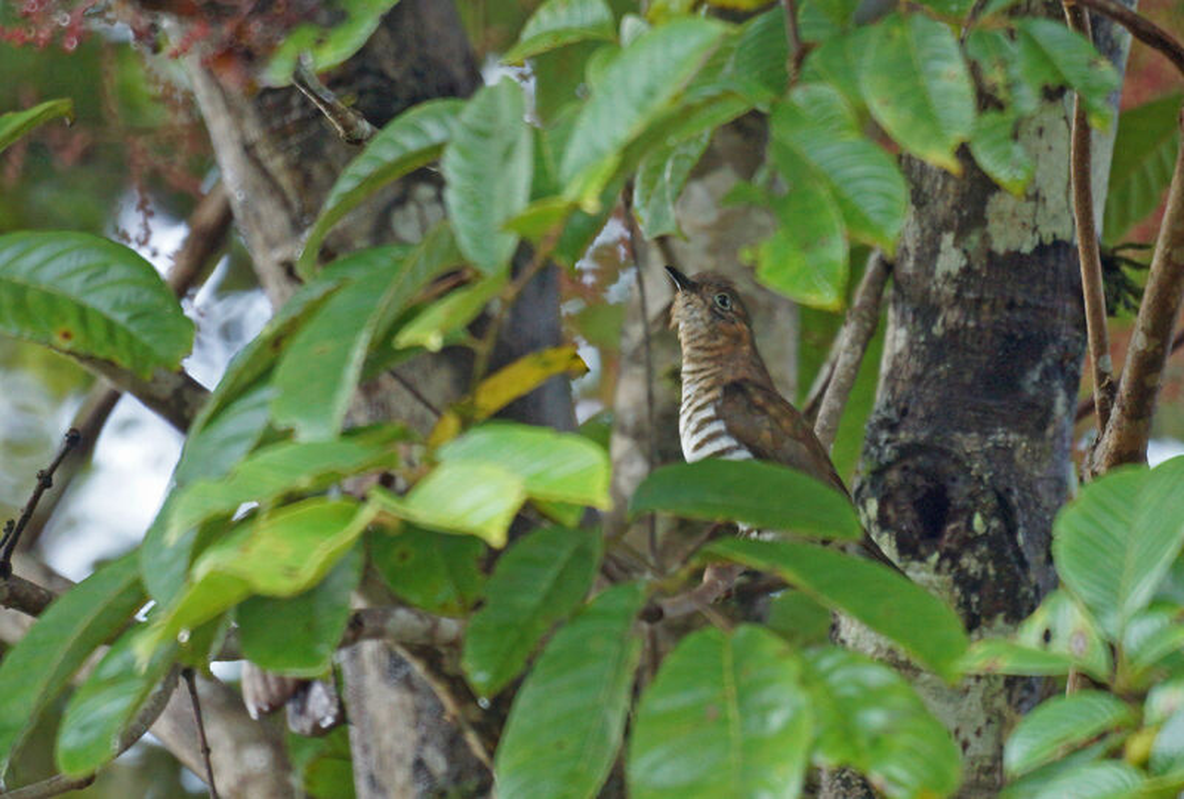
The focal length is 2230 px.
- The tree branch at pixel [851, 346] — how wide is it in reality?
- around 0.013 metres
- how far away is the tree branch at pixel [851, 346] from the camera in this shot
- around 0.953 metres
